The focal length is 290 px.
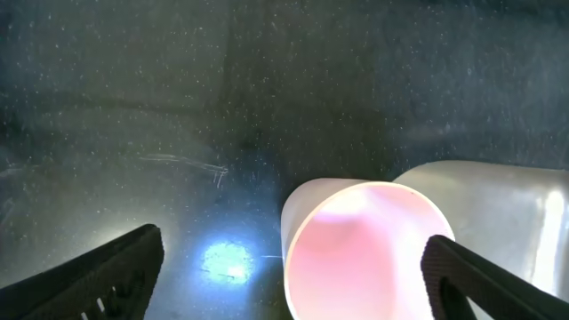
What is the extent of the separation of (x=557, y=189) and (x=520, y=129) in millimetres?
61

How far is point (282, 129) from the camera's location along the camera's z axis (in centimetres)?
19.2

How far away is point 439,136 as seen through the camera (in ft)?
0.690

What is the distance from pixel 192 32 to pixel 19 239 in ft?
0.533

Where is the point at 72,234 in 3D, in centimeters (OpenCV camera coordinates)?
(-12.6, 4.5, 17.5)

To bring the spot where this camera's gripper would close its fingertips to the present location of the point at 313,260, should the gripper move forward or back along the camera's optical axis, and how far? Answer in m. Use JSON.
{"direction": "forward", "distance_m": 0.095}

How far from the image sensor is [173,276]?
187mm

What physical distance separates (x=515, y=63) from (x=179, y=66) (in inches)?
9.59

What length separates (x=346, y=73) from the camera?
19.6 cm

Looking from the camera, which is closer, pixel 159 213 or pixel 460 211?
pixel 159 213

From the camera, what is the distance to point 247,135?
0.618 ft

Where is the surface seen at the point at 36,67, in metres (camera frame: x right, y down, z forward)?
(-0.140, -0.054, 0.166)

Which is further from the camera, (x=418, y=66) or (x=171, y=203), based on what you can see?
(x=418, y=66)

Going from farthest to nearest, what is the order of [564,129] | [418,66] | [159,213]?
[564,129], [418,66], [159,213]

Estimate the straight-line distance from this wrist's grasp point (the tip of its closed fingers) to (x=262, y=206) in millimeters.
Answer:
97

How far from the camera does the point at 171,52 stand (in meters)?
0.177

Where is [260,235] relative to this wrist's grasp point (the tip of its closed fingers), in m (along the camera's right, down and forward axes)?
(-0.012, 0.014, 0.098)

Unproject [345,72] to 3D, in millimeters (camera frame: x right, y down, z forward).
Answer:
(46, -60, 196)

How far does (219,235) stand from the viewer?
0.190m

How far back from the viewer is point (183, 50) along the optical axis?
17.8 centimetres

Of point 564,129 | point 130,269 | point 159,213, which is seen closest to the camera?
point 130,269

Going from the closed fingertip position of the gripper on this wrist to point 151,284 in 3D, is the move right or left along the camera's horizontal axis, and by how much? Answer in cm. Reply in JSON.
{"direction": "left", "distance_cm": 4.2}

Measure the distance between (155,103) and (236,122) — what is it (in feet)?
0.168

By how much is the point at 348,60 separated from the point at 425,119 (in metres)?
0.071

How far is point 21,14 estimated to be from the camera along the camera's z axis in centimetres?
16.3

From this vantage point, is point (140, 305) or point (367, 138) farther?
point (367, 138)
